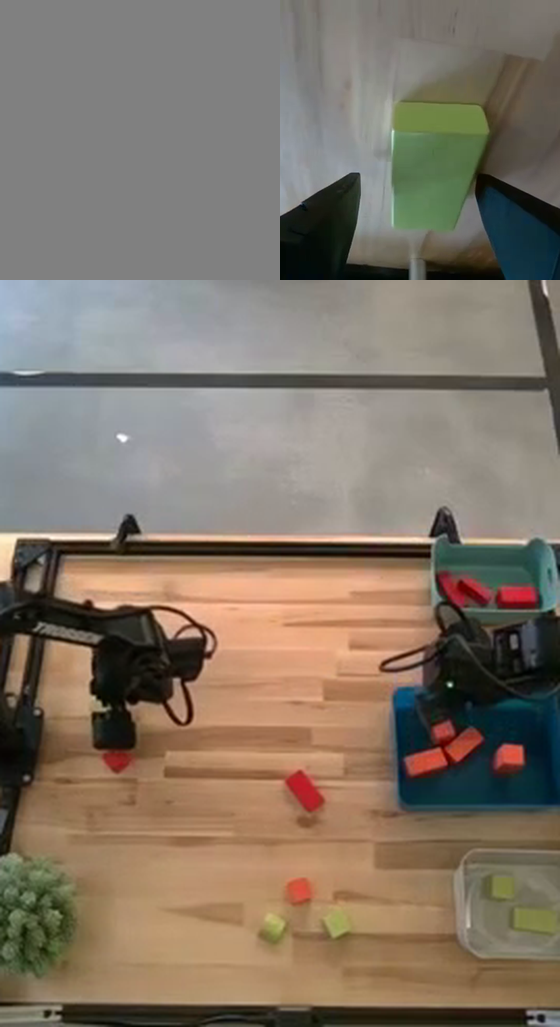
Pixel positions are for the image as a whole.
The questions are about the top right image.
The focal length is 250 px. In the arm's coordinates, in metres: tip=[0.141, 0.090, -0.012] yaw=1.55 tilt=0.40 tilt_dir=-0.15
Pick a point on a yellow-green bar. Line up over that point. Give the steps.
Yellow-green bar: at (436, 164)
Spot straight below the gripper: (423, 186)
Error right in the picture ≈ 0.002 m
Error up in the picture ≈ 0.027 m
Picture right, in the arm's axes = (cos(yaw), sin(yaw)) = (cos(1.55), sin(1.55)) = (0.021, 1.000)
Picture up, in the arm's axes = (-sin(yaw), cos(yaw)) = (-1.000, 0.021)
Move = error right × picture right + error up × picture up = 0.002 × (0.021, 1.000) + 0.027 × (-1.000, 0.021) = (-0.027, 0.003) m
Goal = tip + move = (0.141, 0.090) + (-0.027, 0.003) = (0.114, 0.093) m
Length of the move = √((-0.027)² + 0.003²) = 0.027 m
Lined up before moving (within 0.02 m)? 0.027 ≥ 0.02, so no
